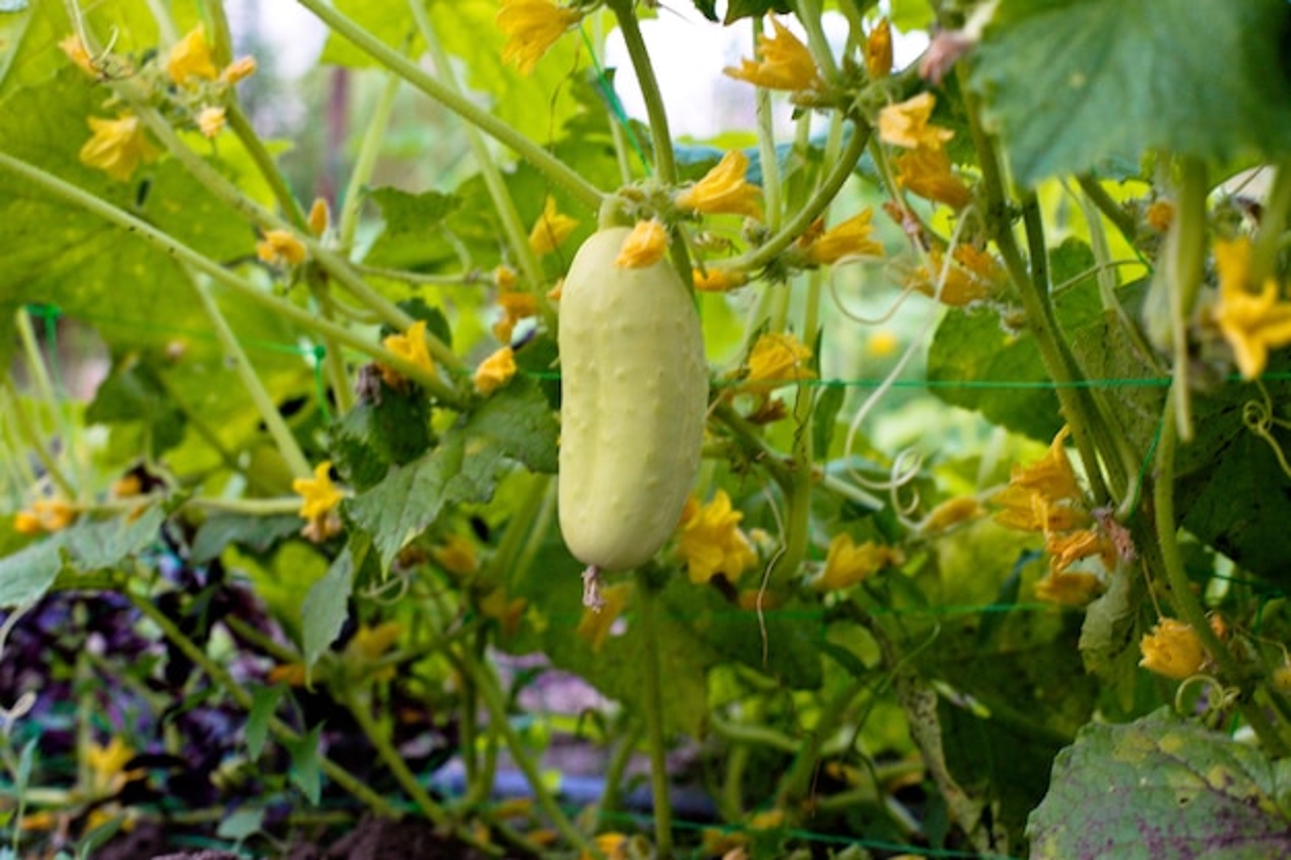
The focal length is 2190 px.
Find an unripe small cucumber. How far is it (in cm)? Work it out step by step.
Location: (625, 405)
Endpoints: (621, 570), (625, 232)
Apparent size = √((625 − 621)² + (570 − 232)²) = 338 px
Real size ≈ 10.2 cm
Depth = focal length × real size / apparent size = 2190 × 10.2 / 338 = 66.1 cm
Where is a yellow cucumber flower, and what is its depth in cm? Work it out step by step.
Location: (778, 62)
Endpoints: (722, 71), (815, 62)
Apparent size = √((815 − 722)² + (71 − 62)²) = 93 px
Real size ≈ 2.7 cm
Depth = focal length × real size / apparent size = 2190 × 2.7 / 93 = 63.6 cm
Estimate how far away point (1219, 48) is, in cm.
54.9
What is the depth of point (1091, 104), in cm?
54.8
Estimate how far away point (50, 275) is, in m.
0.98
